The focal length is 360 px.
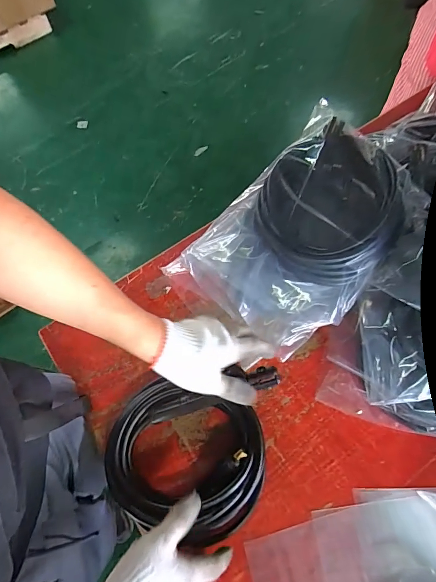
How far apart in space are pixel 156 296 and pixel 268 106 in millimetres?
1571

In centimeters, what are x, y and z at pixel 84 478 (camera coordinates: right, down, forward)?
(-20.1, 28.2, 54.4)

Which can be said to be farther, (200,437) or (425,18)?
(425,18)

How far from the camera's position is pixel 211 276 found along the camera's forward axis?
580 millimetres

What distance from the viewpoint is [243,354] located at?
1.531 ft

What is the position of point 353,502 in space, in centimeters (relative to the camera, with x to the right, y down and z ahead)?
(19.2, 29.9, 51.1)

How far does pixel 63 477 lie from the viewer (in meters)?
0.468

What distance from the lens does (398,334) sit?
20.75 inches

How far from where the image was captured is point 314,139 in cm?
57.1

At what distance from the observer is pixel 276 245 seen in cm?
53.8

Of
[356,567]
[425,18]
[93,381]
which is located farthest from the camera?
[425,18]

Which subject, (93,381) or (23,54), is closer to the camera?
(93,381)

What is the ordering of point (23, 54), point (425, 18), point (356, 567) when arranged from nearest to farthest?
1. point (356, 567)
2. point (425, 18)
3. point (23, 54)

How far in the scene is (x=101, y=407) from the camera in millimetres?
588

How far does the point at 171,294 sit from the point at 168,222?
40.07 inches

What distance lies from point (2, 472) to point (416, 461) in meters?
0.530

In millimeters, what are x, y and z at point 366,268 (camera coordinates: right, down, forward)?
(217, -33, 526)

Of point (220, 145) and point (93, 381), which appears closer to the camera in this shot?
point (93, 381)

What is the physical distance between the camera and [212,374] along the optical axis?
0.444 meters

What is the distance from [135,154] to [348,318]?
152.3 cm

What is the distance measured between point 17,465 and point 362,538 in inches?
17.69

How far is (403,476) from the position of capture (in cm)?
51.9

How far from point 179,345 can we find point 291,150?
0.363 metres
